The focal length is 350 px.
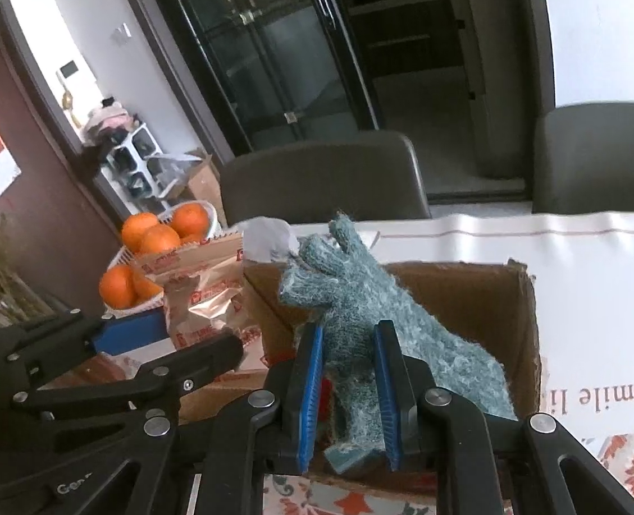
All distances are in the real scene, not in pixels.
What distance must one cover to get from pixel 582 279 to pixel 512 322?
175mm

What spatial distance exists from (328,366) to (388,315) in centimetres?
2.8

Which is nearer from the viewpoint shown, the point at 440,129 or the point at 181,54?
the point at 181,54

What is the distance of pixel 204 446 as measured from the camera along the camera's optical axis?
0.07 m

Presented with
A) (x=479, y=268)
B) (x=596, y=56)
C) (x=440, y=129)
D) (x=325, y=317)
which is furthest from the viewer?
(x=440, y=129)

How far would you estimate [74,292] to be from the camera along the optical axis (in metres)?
1.62

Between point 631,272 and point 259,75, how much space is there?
1.50 meters

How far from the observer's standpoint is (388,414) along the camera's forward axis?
0.08 m

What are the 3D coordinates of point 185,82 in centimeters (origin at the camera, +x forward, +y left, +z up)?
(139.4, 63.7, 80.7)

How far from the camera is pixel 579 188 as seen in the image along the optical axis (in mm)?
382

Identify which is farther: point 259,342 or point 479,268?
point 479,268

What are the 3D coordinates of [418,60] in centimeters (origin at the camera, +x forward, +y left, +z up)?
(256.3, -85.2, 171.5)

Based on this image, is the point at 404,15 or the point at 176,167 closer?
the point at 176,167

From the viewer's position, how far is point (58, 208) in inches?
59.30

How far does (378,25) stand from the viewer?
2457 millimetres

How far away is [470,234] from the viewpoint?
0.42 meters

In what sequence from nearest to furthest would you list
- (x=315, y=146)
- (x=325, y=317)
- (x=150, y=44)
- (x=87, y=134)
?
(x=325, y=317), (x=315, y=146), (x=150, y=44), (x=87, y=134)

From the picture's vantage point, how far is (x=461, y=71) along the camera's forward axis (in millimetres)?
2485

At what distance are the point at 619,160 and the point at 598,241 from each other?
5.83 inches

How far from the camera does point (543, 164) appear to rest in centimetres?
39.3

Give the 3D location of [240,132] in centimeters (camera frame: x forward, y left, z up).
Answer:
(161.9, 39.2, 61.6)

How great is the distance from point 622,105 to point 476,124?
3.652 feet

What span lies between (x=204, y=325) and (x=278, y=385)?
0.09 meters
